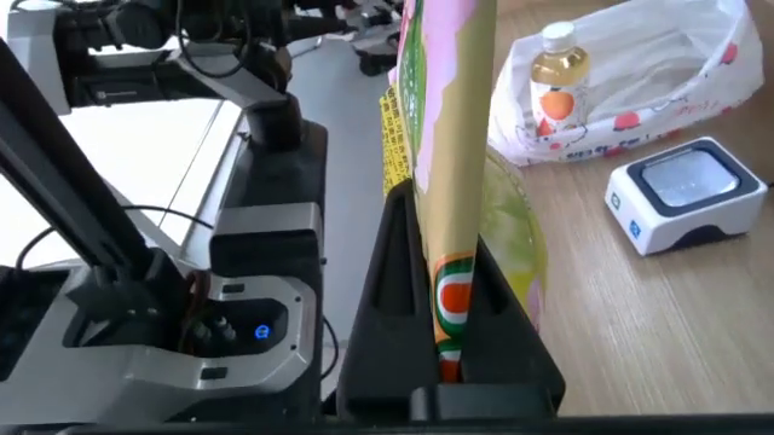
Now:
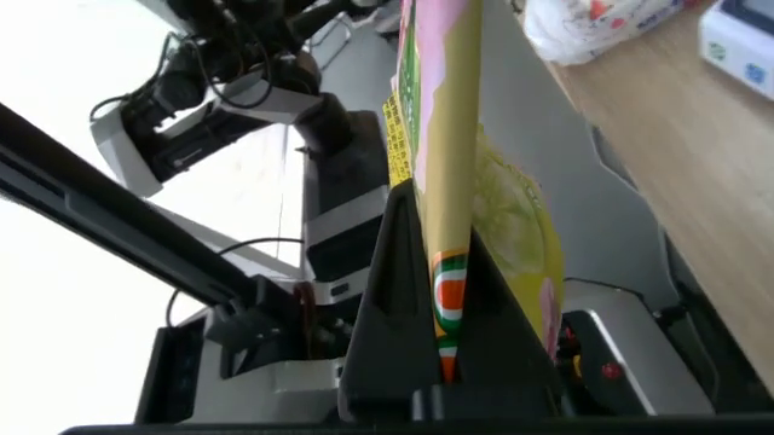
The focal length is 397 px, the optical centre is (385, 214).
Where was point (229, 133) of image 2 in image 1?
[175, 90]
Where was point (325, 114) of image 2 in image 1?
[282, 113]
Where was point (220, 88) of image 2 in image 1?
[185, 43]
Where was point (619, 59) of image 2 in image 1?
[546, 175]
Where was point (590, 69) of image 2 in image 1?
[524, 173]
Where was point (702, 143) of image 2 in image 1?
[585, 267]
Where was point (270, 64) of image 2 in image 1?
[249, 45]
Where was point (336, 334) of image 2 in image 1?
[214, 332]
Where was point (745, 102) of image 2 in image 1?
[623, 247]
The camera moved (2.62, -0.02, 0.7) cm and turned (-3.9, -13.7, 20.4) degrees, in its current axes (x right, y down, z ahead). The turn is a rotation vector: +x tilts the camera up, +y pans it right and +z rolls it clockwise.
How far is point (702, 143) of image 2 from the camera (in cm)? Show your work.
In image 1: (585, 267)
Lens distortion: small
With the camera's turn undone = (585, 267) rotated by (3.9, 13.7, -20.4) degrees = (724, 143)
Shift in x = 724 − 702 = 22 px
Pixels from centre = 724 − 385 = 339 px
Depth = (focal length × move right − pixels from centre × move ahead) ÷ shift = (397 × 2.62 − 339 × 0.7) ÷ 22 = (1040.14 − 237.3) ÷ 22 = 802.84 ÷ 22 = 36.5 cm
